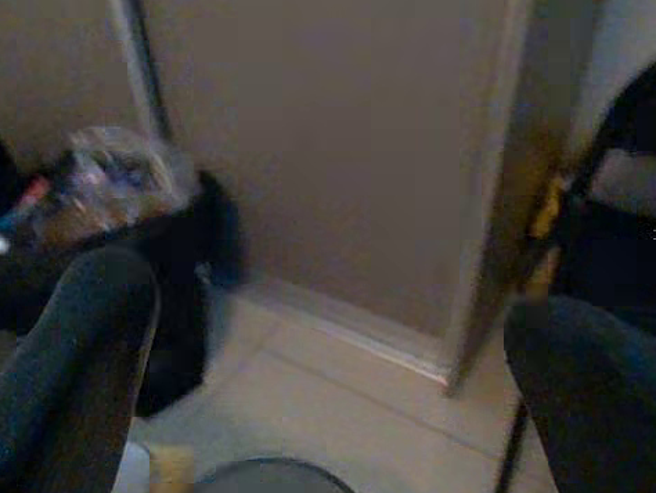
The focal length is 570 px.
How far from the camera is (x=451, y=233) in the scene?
874 mm

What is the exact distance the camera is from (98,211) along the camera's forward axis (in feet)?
3.047

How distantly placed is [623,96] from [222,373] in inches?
30.85

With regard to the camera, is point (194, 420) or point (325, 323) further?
point (325, 323)

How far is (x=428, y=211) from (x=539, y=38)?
0.934 ft

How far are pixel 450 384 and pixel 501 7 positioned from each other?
0.591 meters

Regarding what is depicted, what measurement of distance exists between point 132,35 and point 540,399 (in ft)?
3.308

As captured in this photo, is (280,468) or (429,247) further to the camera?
(429,247)

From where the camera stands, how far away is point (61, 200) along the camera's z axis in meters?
0.972

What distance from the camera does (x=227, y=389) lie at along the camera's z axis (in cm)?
101.3

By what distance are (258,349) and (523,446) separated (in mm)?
494

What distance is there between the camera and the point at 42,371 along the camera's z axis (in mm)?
63

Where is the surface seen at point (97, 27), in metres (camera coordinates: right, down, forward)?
(-0.404, -0.384, 0.970)

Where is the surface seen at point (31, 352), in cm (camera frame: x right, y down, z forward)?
(-3.6, 1.3, 6.6)

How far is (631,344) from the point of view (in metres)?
0.080

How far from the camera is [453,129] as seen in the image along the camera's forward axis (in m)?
0.784

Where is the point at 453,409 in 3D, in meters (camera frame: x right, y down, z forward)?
(0.212, 0.278, 0.972)

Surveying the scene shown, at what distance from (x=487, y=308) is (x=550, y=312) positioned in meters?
0.912

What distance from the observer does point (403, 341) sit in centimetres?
105.0

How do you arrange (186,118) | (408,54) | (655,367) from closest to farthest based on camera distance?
(655,367), (408,54), (186,118)

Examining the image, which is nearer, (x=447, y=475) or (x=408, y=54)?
(x=408, y=54)

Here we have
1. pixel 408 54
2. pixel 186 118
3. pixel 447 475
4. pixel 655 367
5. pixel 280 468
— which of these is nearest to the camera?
pixel 655 367

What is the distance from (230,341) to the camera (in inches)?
43.48
